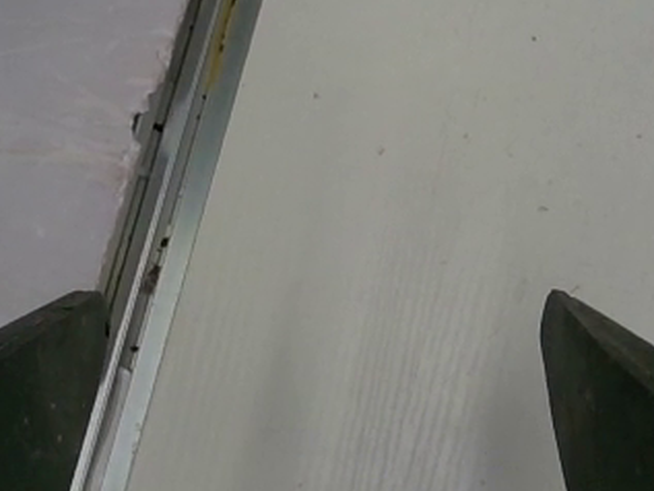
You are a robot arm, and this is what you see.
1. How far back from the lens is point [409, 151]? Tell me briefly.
Point [409, 151] sits about 30.6 cm away.
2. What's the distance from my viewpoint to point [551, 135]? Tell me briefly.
It's 28.7 cm away.
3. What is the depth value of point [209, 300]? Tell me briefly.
The depth is 32.4 cm.
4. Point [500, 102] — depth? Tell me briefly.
29.7 cm from the camera.
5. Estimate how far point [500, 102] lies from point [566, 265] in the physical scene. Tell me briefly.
I'd say 6.6 cm.
